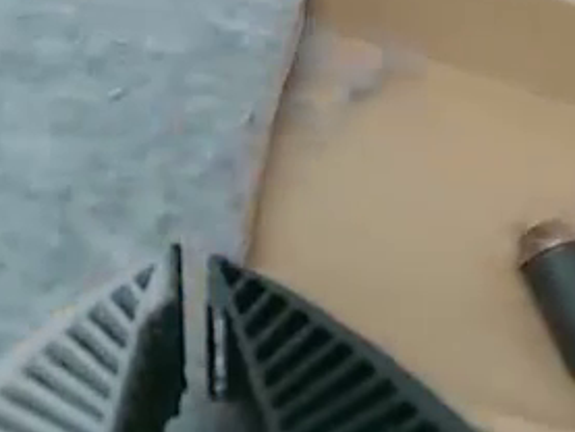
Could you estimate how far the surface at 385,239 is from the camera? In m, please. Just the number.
0.273
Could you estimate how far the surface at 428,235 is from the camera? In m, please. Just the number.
0.278
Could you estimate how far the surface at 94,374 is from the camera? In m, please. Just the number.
0.102
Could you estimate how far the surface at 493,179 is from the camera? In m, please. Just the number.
0.297
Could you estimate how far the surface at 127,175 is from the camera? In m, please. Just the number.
0.269
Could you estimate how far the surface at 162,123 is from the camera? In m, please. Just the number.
0.283
